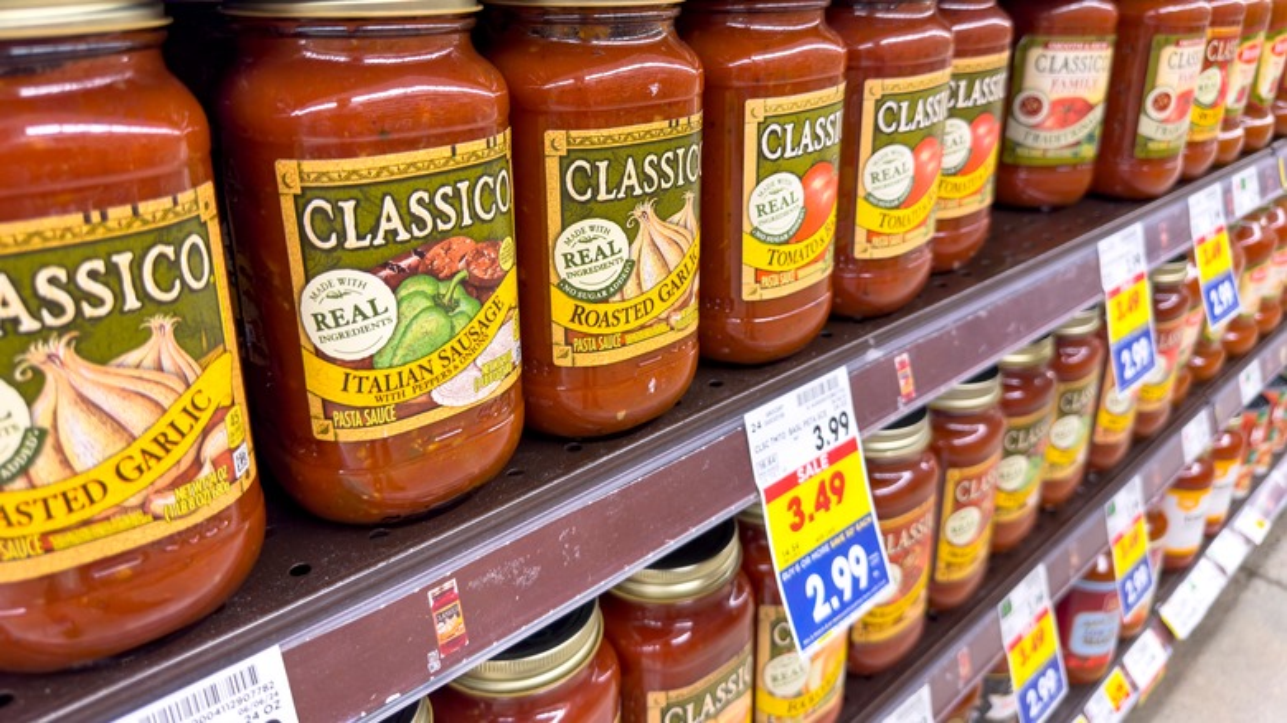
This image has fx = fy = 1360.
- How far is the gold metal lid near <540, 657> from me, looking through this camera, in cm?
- 54.2 centimeters or so.
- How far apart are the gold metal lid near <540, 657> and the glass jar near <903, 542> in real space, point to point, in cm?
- They're about 25.1 centimeters apart.
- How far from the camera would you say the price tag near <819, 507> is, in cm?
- The price tag near <819, 507> sits about 62.0 centimeters away.
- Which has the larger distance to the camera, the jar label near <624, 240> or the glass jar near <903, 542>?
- The more distant is the glass jar.
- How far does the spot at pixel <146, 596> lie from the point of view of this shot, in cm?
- 42.7 centimeters.
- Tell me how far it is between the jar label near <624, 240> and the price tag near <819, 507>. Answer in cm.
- It comes to 17.4 centimeters.
